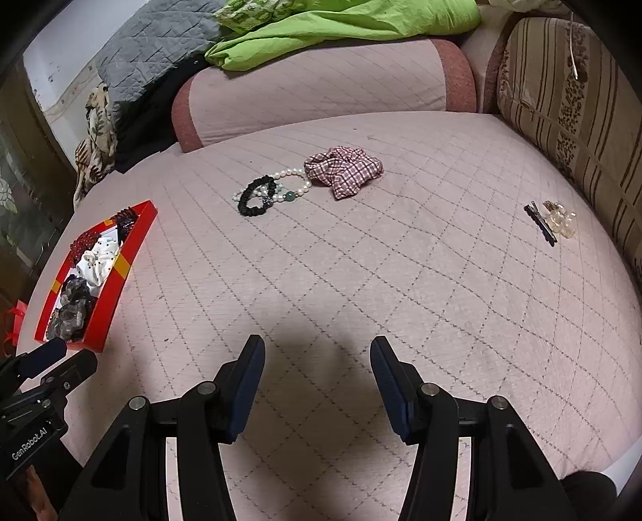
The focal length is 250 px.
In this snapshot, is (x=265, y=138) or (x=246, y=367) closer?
(x=246, y=367)

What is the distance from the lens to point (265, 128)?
1.658 ft

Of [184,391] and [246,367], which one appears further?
[184,391]

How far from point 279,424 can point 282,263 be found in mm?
145

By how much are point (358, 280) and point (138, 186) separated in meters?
0.597

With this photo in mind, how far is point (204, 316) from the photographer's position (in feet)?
0.703

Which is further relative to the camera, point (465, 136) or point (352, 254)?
point (465, 136)

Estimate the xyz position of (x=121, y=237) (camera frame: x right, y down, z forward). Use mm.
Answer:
(-297, -60, 285)

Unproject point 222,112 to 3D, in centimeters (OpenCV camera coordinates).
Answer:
(-22.9, -40.0, 47.0)

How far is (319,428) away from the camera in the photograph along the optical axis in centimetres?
14.3

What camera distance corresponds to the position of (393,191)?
26.5 centimetres

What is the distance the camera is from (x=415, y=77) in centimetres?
37.9

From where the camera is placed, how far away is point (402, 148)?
31.5cm

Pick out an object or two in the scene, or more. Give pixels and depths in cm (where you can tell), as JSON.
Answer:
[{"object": "black scrunchie", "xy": [257, 196], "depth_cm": 31.2}, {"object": "pearl bracelet", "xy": [290, 174]}, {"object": "plaid scrunchie", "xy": [341, 168], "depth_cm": 26.8}, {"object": "striped cushion", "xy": [573, 100]}, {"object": "tray", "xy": [116, 276], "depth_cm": 25.1}]

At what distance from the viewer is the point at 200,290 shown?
0.770 ft

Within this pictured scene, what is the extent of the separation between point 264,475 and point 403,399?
12.8 centimetres

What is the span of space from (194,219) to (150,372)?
21.7 centimetres

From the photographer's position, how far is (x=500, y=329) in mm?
149
